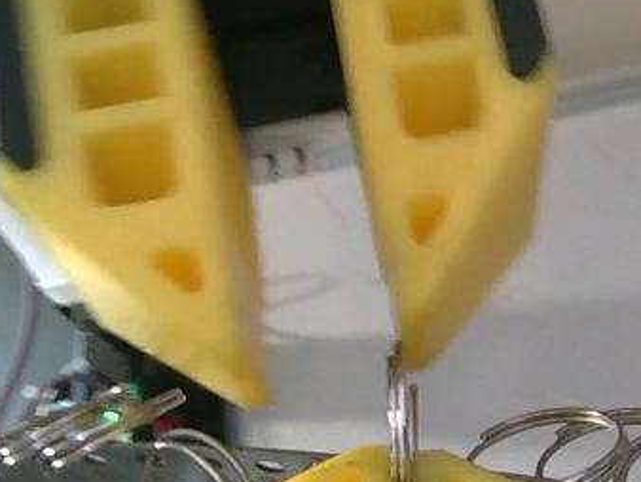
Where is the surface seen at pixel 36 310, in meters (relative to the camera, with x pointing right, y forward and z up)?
(-0.241, 0.666, -0.059)

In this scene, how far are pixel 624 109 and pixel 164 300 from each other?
70.4 centimetres

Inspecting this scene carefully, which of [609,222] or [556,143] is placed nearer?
[609,222]

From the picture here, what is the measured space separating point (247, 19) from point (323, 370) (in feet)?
1.46

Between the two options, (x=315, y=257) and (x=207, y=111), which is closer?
(x=207, y=111)

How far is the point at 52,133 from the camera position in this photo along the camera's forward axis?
9.2 centimetres

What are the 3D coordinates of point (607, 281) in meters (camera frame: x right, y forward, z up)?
(0.225, 0.565, -0.032)

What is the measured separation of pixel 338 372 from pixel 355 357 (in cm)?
1.8

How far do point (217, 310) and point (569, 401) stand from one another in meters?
0.47

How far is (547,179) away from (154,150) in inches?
23.84

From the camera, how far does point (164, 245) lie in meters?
0.09

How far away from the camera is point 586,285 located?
568 mm

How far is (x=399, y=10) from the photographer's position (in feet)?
0.31

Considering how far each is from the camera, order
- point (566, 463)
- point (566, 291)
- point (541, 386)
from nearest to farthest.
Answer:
point (566, 463) → point (541, 386) → point (566, 291)

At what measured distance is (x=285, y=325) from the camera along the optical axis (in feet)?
1.98

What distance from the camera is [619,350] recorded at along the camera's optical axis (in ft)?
1.72

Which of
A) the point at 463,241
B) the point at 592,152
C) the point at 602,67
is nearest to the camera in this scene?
the point at 463,241

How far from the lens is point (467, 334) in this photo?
22.04 inches

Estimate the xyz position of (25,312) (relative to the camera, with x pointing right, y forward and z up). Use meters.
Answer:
(-0.249, 0.664, -0.060)

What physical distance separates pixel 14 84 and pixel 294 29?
2.48 inches

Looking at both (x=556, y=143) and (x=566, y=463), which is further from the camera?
(x=556, y=143)

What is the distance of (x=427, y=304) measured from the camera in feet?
0.27

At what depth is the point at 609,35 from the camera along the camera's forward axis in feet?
2.54
